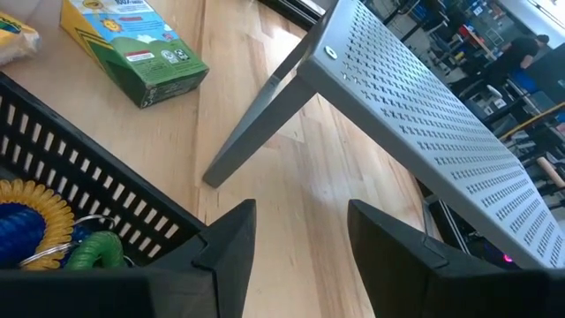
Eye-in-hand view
If the camera panned left, would the grey perforated riser's distance from the centre of the view grow?
=> yes
With col = int(2 * x / width), which index would the grey perforated riser get, column 1 or column 0?
=> column 1
